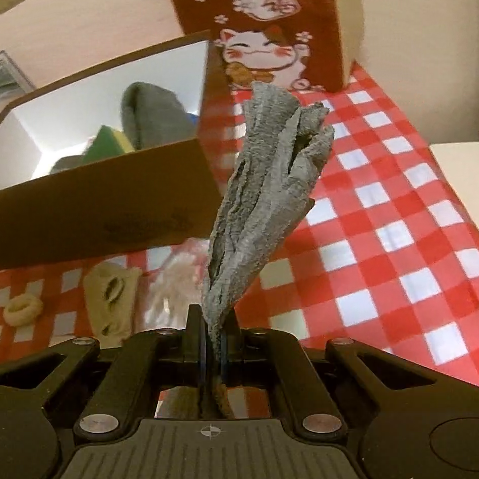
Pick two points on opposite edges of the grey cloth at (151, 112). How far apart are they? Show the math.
Actual span ≈ 7.4 cm
Edges: (121, 119), (183, 106)
Apparent span = √((183 - 121)² + (119 - 106)²) = 63 px
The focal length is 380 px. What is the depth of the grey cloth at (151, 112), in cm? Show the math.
Depth = focal length · actual span / apparent span = 380 · 7.4 / 63 = 44.6 cm
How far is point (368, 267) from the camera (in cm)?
29.3
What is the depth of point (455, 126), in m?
0.824
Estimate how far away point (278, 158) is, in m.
0.103
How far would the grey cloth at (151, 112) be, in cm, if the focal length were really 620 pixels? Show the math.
Depth = focal length · actual span / apparent span = 620 · 7.4 / 63 = 72.8 cm
